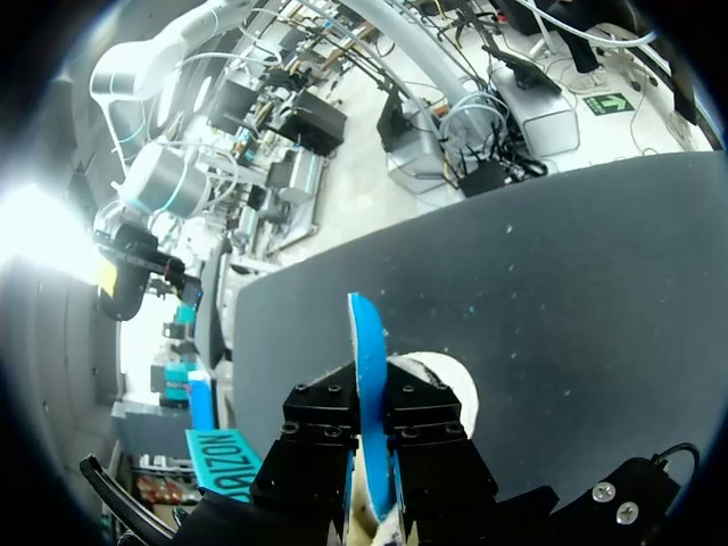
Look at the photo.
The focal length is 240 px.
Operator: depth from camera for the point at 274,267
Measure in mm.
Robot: 1373 millimeters
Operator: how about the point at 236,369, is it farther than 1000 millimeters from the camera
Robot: No
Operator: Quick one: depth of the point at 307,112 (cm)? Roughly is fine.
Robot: 156 centimeters
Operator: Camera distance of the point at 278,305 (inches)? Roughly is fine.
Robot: 15 inches
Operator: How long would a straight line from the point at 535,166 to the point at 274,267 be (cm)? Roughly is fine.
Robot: 142 centimeters
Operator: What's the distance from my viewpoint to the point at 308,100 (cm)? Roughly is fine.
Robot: 157 centimeters
